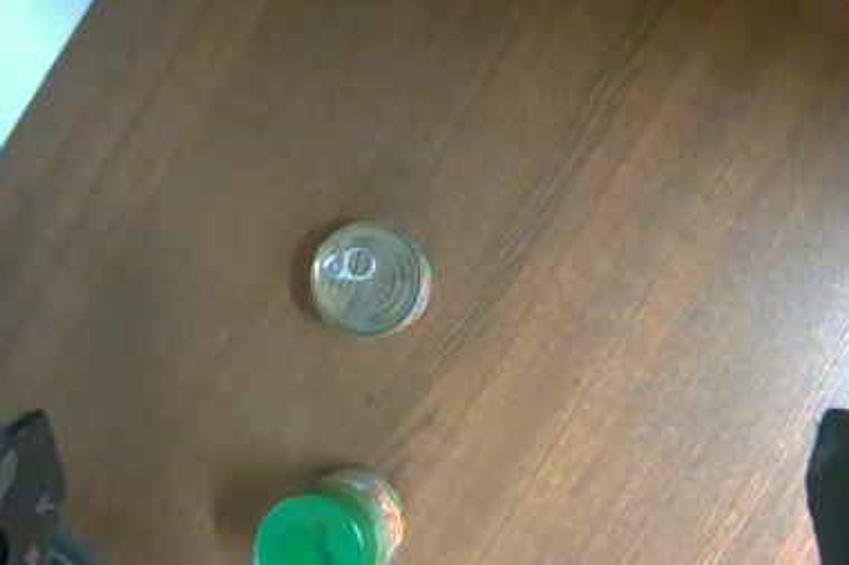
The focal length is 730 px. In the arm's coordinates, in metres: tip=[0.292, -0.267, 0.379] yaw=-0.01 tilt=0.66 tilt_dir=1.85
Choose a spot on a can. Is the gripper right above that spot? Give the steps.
Can: pixel (369, 262)
Spot straight below the gripper: (572, 352)
Error right in the picture ≈ -0.128 m
Error up in the picture ≈ 0.058 m
Picture right, in the arm's axes = (cos(yaw), sin(yaw)) = (cos(-0.01), sin(-0.01)) = (1.000, -0.010)
Picture up, in the arm's axes = (-sin(yaw), cos(yaw)) = (0.010, 1.000)
Move = error right · picture right + error up · picture up = -0.128 · (1.000, -0.010) + 0.058 · (0.010, 1.000) = (-0.127, 0.059) m
New position = tip + move = (0.292, -0.267) + (-0.127, 0.059) = (0.165, -0.208) m
Distance to move = √((-0.127)² + 0.059²) = 0.140 m
Lined up (within 0.02 m)? 0.140 ≥ 0.02, so no
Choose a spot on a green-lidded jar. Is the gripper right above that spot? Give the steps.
Green-lidded jar: pixel (329, 532)
Spot straight below the gripper: (572, 352)
Error right in the picture ≈ -0.131 m
Error up in the picture ≈ -0.096 m
Picture right, in the arm's axes = (cos(yaw), sin(yaw)) = (cos(-0.01), sin(-0.01)) = (1.000, -0.010)
Picture up, in the arm's axes = (-sin(yaw), cos(yaw)) = (0.010, 1.000)
Move = error right · picture right + error up · picture up = -0.131 · (1.000, -0.010) + (-0.096) · (0.010, 1.000) = (-0.132, -0.095) m
New position = tip + move = (0.292, -0.267) + (-0.132, -0.095) = (0.160, -0.362) m
Distance to move = √((-0.132)² + (-0.095)²) = 0.163 m
Lined up (within 0.02 m)? 0.163 ≥ 0.02, so no
